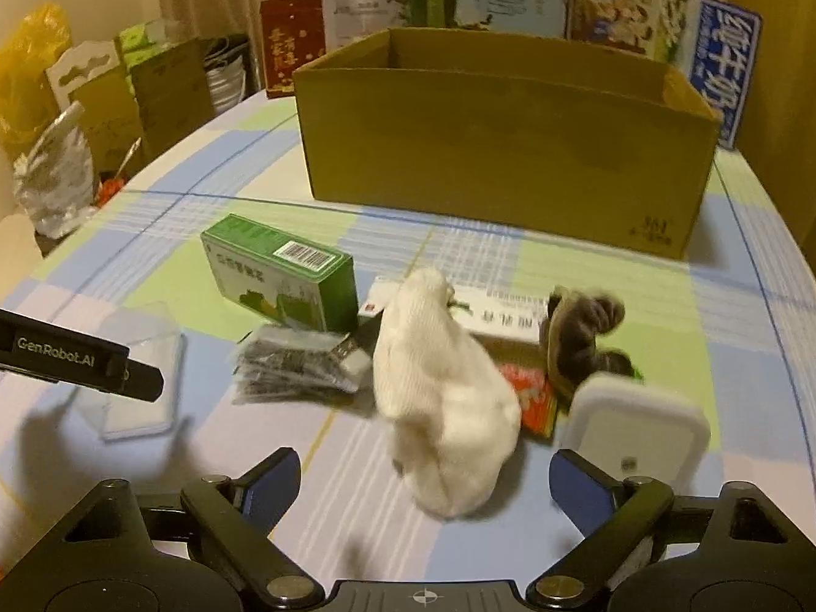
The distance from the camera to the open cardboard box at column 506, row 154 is 32.8 centimeters.
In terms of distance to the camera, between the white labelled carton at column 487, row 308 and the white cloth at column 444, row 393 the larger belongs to the white labelled carton.
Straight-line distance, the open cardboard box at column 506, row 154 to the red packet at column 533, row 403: 19.8 centimeters.
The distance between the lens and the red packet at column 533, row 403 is 23.7 centimeters.
